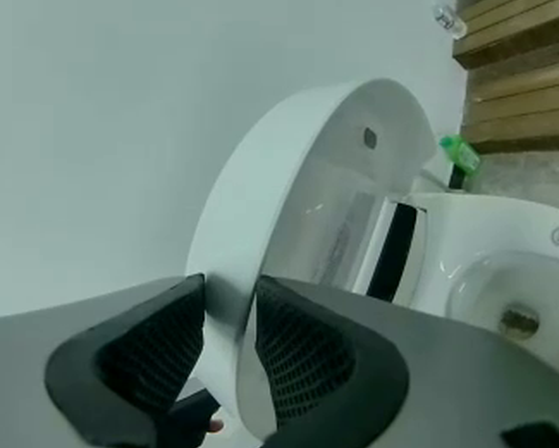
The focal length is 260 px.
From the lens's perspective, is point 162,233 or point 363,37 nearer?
point 162,233

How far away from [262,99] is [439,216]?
456mm

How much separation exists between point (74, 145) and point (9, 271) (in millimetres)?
345

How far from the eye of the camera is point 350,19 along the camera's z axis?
0.621 m

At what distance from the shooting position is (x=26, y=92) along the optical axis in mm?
357

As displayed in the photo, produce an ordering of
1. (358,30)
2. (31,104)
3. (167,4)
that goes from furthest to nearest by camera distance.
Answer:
(358,30), (167,4), (31,104)

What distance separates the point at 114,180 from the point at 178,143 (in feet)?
0.533

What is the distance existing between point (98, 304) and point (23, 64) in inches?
26.85

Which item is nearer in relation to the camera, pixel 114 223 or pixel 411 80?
pixel 114 223

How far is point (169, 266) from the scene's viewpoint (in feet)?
1.860

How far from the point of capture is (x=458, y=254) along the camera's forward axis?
1.391ft

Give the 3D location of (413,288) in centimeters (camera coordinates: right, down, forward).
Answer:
(24.2, 12.3, 47.2)

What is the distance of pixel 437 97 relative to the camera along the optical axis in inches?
31.14

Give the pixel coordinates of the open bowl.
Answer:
(542, 297)

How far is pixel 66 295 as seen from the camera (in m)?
0.491

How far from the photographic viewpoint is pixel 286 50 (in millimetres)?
570

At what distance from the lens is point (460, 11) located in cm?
77.7

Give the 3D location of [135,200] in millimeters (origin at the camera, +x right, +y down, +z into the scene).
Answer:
(-310, -39, 510)
